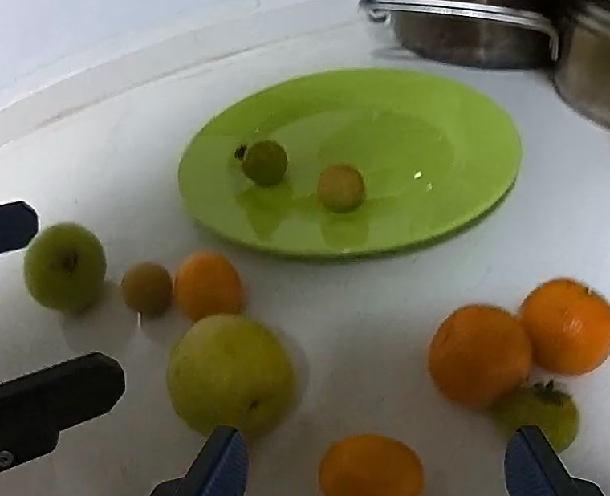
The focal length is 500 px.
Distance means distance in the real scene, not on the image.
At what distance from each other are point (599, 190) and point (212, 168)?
25.1 centimetres

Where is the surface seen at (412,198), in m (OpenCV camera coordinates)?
(0.061, -0.029, 0.279)

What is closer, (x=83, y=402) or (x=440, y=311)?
(x=83, y=402)

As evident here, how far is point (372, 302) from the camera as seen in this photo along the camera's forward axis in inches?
9.26

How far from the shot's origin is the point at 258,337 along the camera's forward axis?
178mm

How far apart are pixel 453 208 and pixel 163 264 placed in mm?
166

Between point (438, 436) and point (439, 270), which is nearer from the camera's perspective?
point (438, 436)

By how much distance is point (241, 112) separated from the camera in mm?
370

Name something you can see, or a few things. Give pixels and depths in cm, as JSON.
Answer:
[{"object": "orange", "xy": [371, 477], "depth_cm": 14.6}, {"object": "green plate", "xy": [449, 124], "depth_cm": 33.2}, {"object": "green fruit", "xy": [538, 408], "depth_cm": 15.3}, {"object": "big yellow-green apple", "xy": [228, 376], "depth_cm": 16.6}, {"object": "green apple", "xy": [66, 267], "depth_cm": 24.4}]

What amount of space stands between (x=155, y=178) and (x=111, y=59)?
0.740 ft

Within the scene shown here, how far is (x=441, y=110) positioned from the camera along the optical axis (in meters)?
0.343

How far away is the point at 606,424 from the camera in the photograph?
6.48 inches

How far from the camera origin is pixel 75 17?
45.4cm

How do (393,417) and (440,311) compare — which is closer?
(393,417)

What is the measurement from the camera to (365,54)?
1.556 feet

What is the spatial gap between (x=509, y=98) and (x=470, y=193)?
168mm

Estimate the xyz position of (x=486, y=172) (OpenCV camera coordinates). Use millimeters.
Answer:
(104, -45, 271)

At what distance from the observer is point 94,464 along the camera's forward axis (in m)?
0.193
